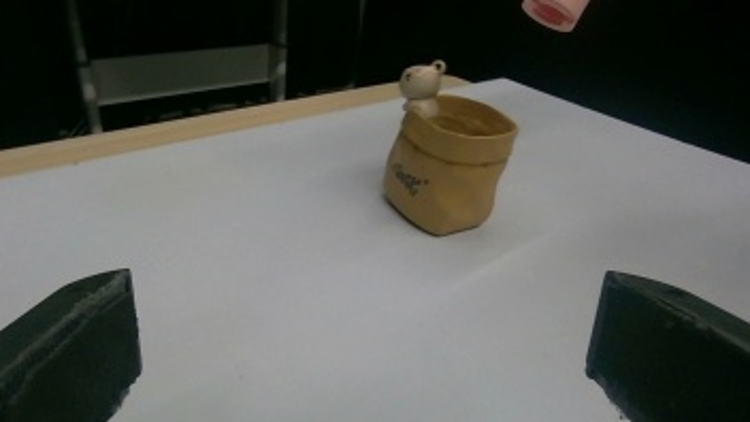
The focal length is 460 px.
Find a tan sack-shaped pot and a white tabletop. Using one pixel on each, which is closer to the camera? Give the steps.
Tan sack-shaped pot: at (448, 160), depth ≈ 29.6 cm
White tabletop: at (297, 320), depth ≈ 25.7 cm
Comparison: 25.7 < 29.6
Closer: white tabletop
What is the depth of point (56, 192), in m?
0.333
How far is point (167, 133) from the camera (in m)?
0.479
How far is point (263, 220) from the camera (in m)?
0.329
